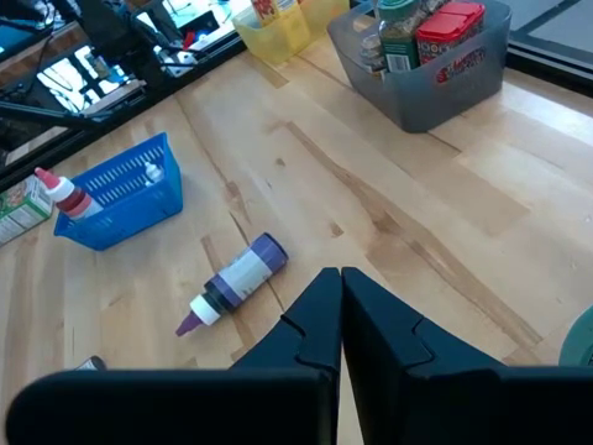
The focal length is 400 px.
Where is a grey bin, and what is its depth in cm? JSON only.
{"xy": [419, 103], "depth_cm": 40.6}
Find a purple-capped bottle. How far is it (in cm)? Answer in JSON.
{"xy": [241, 277], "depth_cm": 35.6}
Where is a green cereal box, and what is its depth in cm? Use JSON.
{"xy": [19, 209], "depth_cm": 58.3}
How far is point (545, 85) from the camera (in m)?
0.42
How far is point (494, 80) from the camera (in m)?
0.42
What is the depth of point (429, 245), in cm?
34.5
